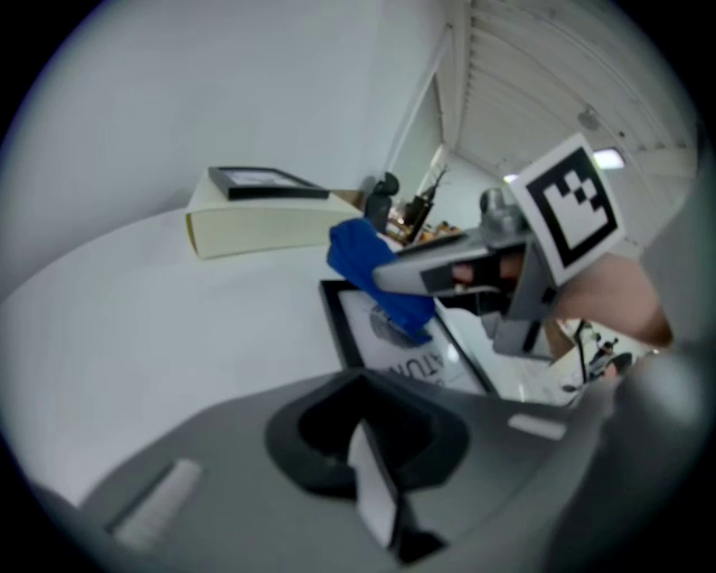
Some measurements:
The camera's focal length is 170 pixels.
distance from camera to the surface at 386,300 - 15.7 cm
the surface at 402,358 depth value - 14.5 cm
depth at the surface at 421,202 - 248.1 cm
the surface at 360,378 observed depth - 10.0 cm
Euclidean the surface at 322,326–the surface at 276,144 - 59.2 cm
